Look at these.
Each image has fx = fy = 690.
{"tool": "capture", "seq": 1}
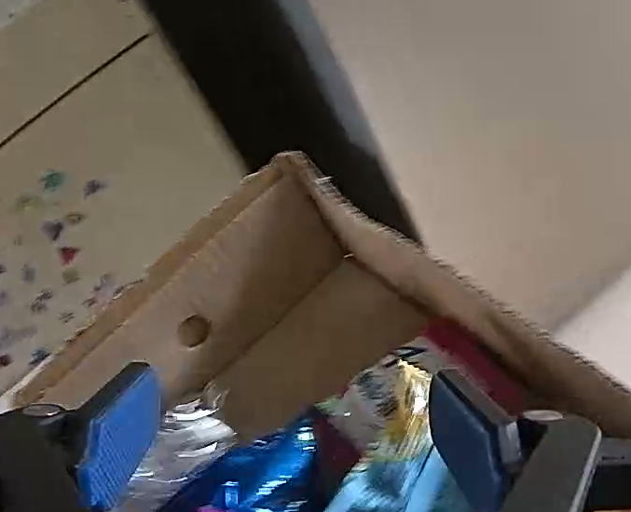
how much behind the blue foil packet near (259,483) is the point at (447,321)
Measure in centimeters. Approximately 6.0 cm.
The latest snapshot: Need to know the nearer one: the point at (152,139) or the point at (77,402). That's the point at (77,402).
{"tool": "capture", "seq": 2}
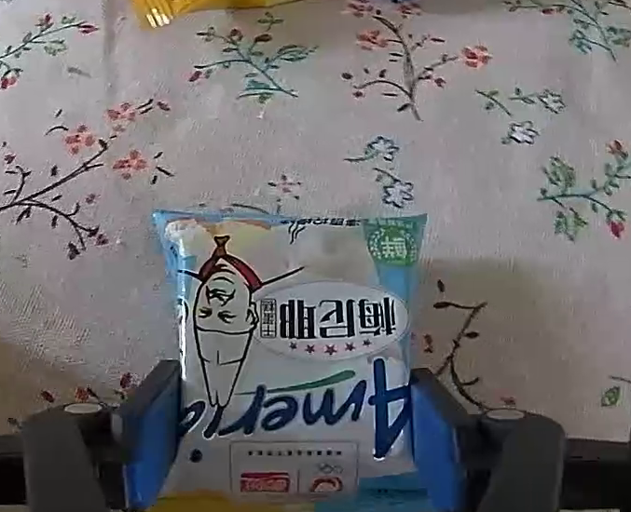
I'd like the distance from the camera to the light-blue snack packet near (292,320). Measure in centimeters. Estimated at 14.0 cm.
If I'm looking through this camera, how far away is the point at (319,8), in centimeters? The camera is 23.2 cm from the point at (319,8).
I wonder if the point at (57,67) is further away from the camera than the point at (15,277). yes
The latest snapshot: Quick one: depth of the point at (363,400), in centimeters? Roughly 13.4 cm.
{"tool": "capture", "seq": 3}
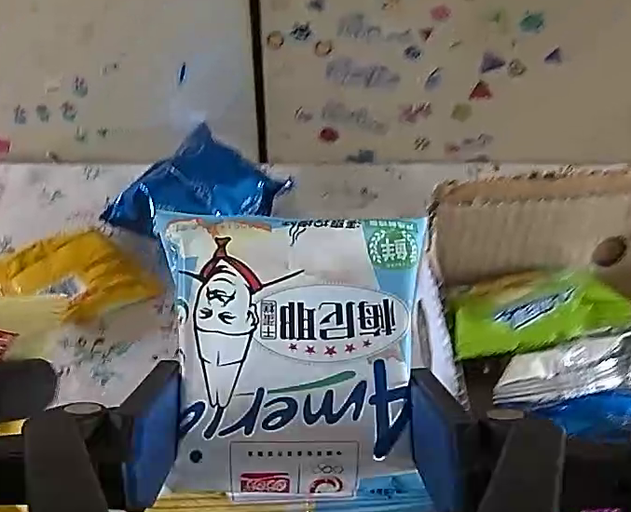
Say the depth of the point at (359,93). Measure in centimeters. Estimated at 41.4 cm.
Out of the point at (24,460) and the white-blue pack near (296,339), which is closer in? That would be the point at (24,460).
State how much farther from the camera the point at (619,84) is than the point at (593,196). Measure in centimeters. Close to 10.5 cm.
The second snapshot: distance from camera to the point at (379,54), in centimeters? 22.1 cm.
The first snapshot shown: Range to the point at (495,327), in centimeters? Approximately 28.7 cm.
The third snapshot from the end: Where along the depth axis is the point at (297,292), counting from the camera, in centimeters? That's 38.6 cm.
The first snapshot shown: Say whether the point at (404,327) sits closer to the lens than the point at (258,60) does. yes
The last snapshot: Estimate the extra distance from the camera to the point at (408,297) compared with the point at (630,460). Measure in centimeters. Around 6.1 cm, I think.
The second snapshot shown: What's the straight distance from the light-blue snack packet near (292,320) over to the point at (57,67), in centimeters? Somewhere around 13.5 cm.
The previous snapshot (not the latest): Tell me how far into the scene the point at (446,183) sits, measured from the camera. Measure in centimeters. Approximately 19.8 cm.
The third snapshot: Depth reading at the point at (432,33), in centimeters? The point at (432,33) sits about 38.2 cm away.
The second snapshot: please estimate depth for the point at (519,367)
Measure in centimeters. About 17.2 cm from the camera.
